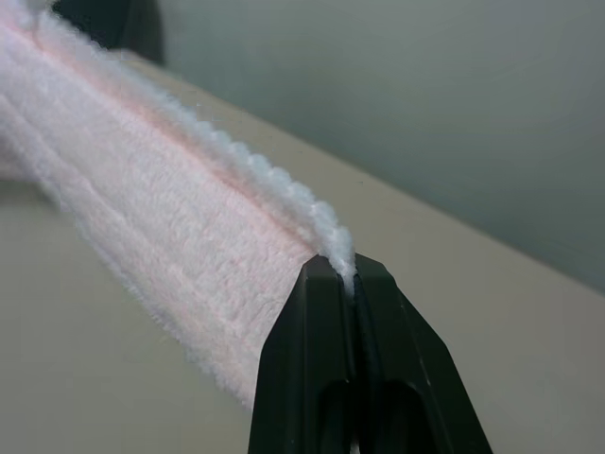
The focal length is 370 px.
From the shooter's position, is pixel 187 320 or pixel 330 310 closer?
pixel 330 310

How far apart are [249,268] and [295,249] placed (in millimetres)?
15

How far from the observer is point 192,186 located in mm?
112

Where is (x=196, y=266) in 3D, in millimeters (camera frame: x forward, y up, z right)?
(112, -12, -30)

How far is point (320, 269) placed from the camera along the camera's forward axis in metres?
0.082

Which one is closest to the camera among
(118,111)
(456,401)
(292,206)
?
(456,401)

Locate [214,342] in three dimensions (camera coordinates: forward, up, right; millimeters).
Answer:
(116, -36, -26)

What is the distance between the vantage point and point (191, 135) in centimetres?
11.5

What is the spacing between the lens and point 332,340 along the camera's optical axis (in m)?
0.063

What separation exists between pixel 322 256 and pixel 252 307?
0.089 ft

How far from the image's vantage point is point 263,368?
6.3 centimetres

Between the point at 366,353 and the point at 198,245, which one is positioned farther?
the point at 198,245

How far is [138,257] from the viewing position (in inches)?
5.22

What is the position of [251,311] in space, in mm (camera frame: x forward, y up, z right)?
(101, -23, -12)

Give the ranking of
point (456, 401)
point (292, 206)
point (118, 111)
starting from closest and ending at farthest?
1. point (456, 401)
2. point (292, 206)
3. point (118, 111)

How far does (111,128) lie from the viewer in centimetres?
13.1

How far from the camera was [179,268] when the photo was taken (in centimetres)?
11.7

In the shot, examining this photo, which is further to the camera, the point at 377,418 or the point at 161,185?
the point at 161,185

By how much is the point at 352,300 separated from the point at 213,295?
0.049 metres

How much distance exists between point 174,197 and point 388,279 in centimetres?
7.2

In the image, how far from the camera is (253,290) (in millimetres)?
100

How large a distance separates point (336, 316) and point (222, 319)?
0.164 ft

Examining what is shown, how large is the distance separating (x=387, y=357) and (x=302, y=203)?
44mm
